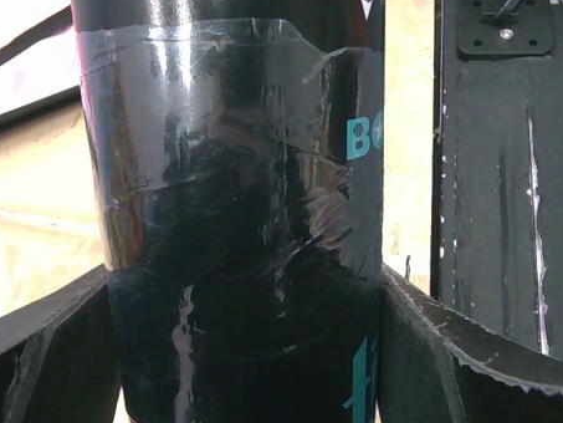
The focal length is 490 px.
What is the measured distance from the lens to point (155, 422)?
105 millimetres

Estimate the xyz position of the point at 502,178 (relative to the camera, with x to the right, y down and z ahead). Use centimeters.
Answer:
(15.7, -2.4, 34.2)

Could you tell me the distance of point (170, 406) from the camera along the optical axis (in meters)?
0.10

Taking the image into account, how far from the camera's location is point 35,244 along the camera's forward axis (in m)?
0.40

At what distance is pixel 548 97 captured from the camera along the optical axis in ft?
1.17

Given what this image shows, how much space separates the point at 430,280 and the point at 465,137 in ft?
0.37

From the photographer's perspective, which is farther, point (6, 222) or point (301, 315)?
point (6, 222)

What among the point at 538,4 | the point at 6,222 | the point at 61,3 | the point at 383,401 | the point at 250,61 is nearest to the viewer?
the point at 250,61

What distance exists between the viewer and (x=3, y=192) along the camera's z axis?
0.42 meters

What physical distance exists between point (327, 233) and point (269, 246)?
0.01 m

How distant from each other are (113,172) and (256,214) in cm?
2.9

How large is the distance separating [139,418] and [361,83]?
0.09 metres

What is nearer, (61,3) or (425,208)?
(425,208)

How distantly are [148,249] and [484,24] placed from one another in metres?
0.38

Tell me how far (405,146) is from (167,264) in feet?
1.01

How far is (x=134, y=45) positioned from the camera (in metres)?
0.08

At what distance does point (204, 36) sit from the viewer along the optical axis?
0.08m

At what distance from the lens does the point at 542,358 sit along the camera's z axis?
3.17 inches

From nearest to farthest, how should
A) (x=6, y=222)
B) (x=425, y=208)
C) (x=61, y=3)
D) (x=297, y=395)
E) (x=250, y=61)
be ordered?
(x=250, y=61), (x=297, y=395), (x=425, y=208), (x=6, y=222), (x=61, y=3)

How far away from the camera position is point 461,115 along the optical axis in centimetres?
36.6

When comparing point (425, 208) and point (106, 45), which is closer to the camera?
point (106, 45)

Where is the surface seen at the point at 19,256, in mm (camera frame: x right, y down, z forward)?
(-215, 37, 394)

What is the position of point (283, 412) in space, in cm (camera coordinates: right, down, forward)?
(0.0, 4.1, 10.0)
